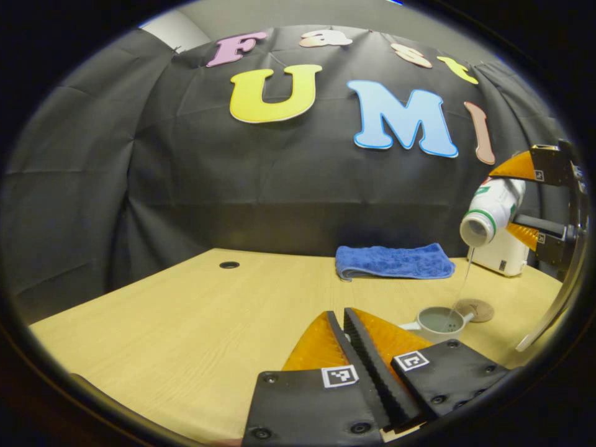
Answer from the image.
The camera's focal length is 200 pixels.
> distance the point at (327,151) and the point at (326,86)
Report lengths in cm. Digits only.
32.1
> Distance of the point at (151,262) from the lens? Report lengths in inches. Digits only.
27.0
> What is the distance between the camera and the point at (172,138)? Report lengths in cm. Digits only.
59.6
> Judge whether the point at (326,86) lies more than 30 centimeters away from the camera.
Yes.
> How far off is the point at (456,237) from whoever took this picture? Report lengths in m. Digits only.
0.551
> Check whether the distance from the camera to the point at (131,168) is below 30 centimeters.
No.
